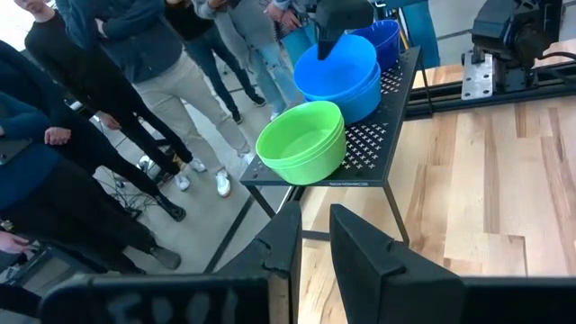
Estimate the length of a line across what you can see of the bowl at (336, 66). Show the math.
Actual size: about 11.7 cm
Opposite edges: (302, 94), (380, 68)
Size in the image = sqrt((380 - 302)^2 + (94 - 68)^2) = 82 px
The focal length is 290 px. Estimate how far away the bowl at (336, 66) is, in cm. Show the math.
Distance from the camera = focal length * actual size / size in the image = 290 * 11.7 / 82 = 41.4 cm
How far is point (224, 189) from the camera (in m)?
2.243
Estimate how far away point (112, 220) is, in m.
1.749
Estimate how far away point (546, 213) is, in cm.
36.6
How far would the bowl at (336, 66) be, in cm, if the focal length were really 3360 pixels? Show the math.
Distance from the camera = focal length * actual size / size in the image = 3360 * 11.7 / 82 = 479.4 cm
